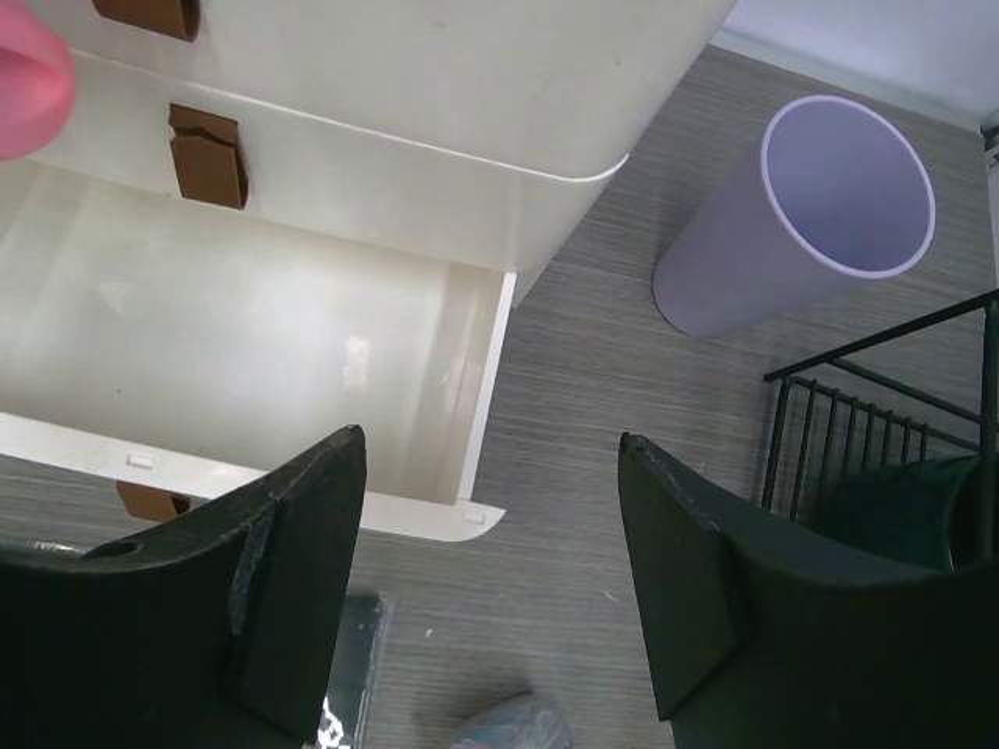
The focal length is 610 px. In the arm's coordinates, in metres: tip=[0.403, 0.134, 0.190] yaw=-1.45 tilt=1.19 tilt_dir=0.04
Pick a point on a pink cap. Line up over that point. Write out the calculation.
Pink cap: pixel (28, 78)
Spot straight below the gripper: (442, 492)
Gap right in the image ≈ -0.105 m
Gap up in the image ≈ 0.068 m
Image right, in the arm's axes = (cos(yaw), sin(yaw)) = (cos(-1.45), sin(-1.45)) = (0.121, -0.993)
Image up, in the arm's axes = (-sin(yaw), cos(yaw)) = (0.993, 0.121)
Move = gap right × image right + gap up × image up = -0.105 × (0.121, -0.993) + 0.068 × (0.993, 0.121) = (0.055, 0.112) m
New position = tip + move = (0.403, 0.134) + (0.055, 0.112) = (0.458, 0.246) m
Length of the move = √(0.055² + 0.112²) = 0.125 m
Lined up to begin with (within 0.02 m)? 0.125 ≥ 0.02, so no
